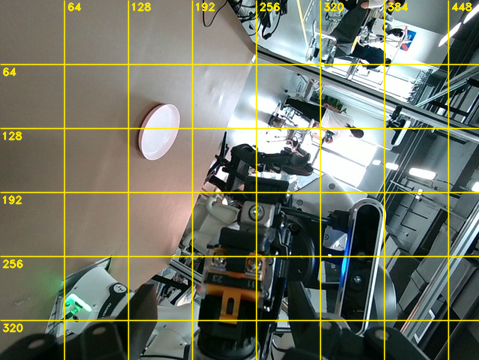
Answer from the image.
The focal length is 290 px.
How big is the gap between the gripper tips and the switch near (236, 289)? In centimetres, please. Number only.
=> 2.4
